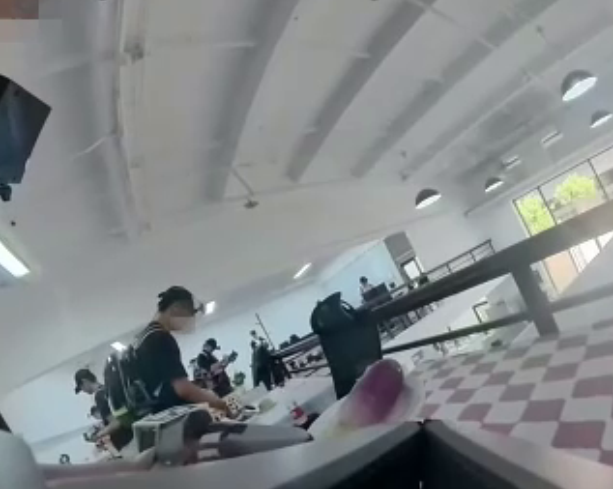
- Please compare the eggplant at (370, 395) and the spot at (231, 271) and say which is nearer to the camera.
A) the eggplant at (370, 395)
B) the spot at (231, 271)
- A
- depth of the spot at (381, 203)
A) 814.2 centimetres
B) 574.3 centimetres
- B
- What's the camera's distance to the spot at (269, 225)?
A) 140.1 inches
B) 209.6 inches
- B
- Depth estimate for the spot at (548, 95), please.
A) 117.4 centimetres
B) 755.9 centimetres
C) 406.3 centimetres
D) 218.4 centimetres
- C
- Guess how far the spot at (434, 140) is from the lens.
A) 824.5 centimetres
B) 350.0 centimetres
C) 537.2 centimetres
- C
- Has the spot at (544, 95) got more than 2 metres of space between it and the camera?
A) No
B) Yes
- B
